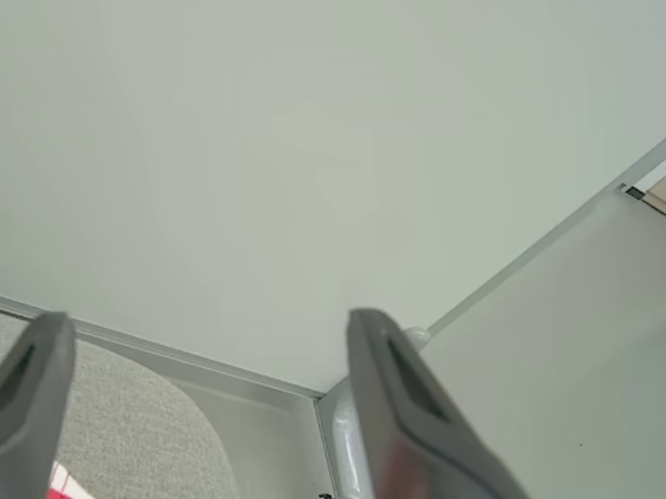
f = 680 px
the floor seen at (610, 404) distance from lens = 2.0 m
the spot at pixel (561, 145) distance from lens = 0.7 m
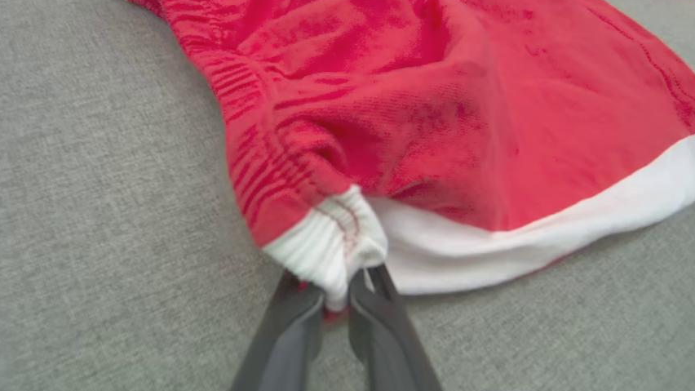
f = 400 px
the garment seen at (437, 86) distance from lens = 0.1 m
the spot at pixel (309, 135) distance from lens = 0.1 m
